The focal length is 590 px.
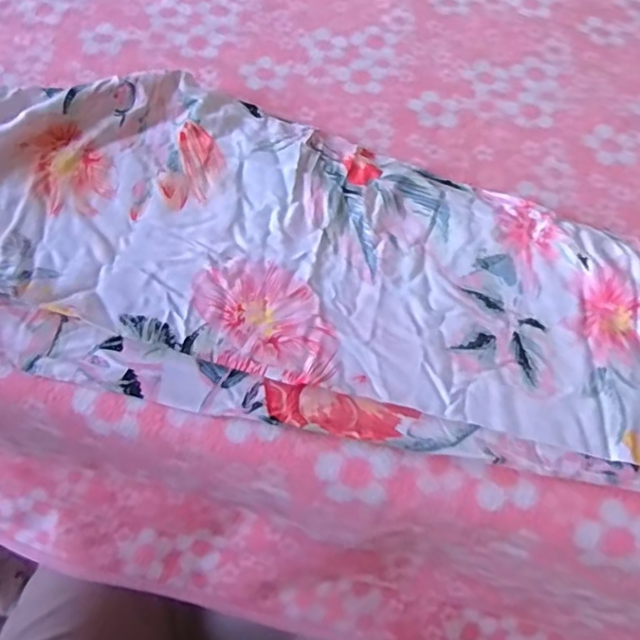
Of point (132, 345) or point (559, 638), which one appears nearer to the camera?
point (132, 345)

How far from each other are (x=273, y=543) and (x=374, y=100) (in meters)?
0.378

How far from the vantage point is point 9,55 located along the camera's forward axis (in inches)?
18.49

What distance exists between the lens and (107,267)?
0.370m

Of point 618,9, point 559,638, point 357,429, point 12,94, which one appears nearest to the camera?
point 357,429

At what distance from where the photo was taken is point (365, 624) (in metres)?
0.504

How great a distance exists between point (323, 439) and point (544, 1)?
20.09 inches

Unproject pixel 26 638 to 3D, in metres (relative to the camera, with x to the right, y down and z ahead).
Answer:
(-0.245, 0.261, 0.486)

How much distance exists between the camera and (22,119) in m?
0.392

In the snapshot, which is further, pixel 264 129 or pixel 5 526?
pixel 5 526

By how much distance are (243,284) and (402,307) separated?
0.104m

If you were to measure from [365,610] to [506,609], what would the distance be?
4.64 inches

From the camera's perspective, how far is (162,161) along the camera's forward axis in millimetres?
414

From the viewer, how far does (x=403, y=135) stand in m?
0.473

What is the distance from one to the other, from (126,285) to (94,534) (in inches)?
10.14

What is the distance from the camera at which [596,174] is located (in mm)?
477

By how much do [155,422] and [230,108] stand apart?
0.248 meters

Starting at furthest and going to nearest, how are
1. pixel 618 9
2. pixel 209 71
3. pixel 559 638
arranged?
pixel 618 9, pixel 559 638, pixel 209 71

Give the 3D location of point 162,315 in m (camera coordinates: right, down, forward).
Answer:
(-0.098, -0.004, 0.355)

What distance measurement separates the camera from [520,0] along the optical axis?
0.583 meters

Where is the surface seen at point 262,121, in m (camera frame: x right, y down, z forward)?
(-0.046, -0.155, 0.444)

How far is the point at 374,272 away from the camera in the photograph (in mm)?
396

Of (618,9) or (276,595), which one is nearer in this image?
(276,595)
